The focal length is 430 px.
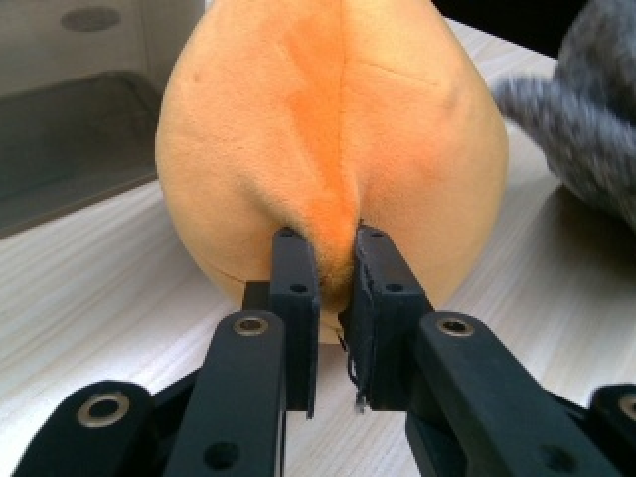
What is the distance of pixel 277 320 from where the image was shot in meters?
0.073

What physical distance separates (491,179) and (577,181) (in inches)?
4.87

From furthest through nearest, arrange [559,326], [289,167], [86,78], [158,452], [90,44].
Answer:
1. [90,44]
2. [86,78]
3. [559,326]
4. [289,167]
5. [158,452]

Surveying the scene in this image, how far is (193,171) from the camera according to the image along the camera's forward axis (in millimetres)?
112

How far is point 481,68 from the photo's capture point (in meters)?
0.362

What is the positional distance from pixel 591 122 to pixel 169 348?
19.7cm

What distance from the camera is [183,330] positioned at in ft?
0.595

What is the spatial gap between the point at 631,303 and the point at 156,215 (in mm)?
244

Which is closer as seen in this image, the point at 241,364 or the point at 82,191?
the point at 241,364

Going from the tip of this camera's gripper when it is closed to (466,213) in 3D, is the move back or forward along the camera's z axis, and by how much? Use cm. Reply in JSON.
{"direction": "forward", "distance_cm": 1.8}

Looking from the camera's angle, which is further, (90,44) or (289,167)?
(90,44)

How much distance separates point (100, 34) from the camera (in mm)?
334

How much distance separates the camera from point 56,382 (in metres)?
0.160

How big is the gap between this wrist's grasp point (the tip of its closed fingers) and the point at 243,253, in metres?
0.024

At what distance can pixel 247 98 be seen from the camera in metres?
0.107

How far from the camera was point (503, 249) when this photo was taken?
0.236 metres

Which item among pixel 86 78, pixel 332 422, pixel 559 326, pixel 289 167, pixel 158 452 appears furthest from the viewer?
pixel 86 78

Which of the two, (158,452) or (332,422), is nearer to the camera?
(158,452)

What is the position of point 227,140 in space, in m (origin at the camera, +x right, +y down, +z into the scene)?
(-0.023, -0.025, 0.106)

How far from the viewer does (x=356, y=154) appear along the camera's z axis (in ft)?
0.377

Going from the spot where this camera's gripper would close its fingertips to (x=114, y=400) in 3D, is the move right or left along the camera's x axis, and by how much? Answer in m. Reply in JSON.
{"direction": "left", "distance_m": 0.030}

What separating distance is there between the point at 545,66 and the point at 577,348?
0.899ft

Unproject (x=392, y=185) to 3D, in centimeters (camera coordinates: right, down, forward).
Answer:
(2.0, -1.4, 11.9)

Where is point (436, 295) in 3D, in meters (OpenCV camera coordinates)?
(0.040, 0.019, 0.151)

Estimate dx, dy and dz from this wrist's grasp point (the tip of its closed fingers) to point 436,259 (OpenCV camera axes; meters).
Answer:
(0.034, -0.001, 0.023)

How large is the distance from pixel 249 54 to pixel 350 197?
0.044 m

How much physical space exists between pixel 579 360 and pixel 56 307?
231 mm
